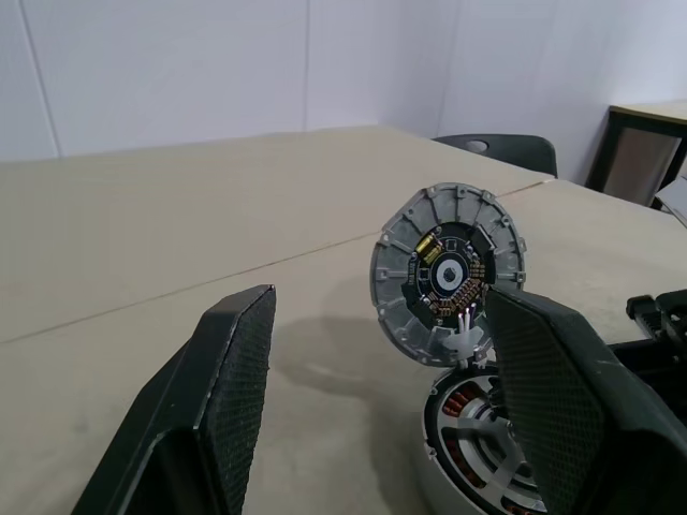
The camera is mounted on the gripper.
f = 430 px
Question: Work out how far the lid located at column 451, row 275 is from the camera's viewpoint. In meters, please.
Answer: 0.190 meters

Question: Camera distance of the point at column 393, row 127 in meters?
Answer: 0.871 meters

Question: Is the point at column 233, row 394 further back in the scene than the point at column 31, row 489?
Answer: No

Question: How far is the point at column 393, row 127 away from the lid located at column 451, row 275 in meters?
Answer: 0.737 meters

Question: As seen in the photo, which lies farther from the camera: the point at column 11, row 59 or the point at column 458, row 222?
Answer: The point at column 11, row 59

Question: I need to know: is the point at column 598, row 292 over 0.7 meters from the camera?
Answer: No

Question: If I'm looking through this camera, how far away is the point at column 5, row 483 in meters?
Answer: 0.170 meters

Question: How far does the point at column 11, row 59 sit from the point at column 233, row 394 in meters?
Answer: 0.663 meters

